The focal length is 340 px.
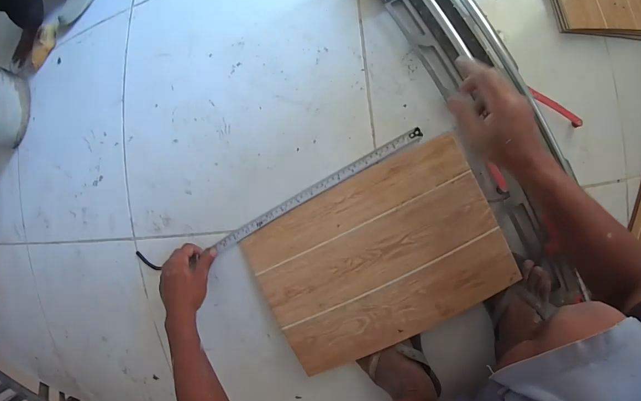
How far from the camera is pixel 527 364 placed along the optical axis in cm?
18.8

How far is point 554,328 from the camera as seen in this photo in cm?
20.5

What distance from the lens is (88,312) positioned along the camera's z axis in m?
0.71

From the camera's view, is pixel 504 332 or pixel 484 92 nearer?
pixel 484 92

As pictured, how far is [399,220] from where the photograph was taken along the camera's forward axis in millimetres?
529

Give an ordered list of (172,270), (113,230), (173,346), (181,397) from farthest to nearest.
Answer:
(113,230), (172,270), (173,346), (181,397)

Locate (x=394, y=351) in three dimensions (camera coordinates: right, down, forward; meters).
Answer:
(0.115, 0.255, 0.522)

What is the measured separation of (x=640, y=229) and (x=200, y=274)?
0.86 m

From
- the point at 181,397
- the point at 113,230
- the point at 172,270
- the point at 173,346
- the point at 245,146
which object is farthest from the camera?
the point at 113,230

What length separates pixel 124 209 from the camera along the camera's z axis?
0.65 m

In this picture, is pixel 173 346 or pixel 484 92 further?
pixel 173 346

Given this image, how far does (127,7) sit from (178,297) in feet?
2.14

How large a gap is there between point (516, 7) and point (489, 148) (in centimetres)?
36.6

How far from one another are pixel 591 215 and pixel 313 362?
48.7cm

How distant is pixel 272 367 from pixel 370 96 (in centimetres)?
53.6

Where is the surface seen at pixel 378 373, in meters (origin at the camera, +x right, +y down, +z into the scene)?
(0.091, 0.312, 0.551)

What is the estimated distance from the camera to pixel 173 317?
18.98 inches

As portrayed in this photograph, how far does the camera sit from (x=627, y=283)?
0.26 metres

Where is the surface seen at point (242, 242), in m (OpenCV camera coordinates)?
(-0.139, 0.074, 0.594)

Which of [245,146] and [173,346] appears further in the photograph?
[245,146]

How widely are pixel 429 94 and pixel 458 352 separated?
474 millimetres

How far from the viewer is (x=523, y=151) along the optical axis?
344mm

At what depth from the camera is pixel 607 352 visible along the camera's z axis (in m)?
0.14
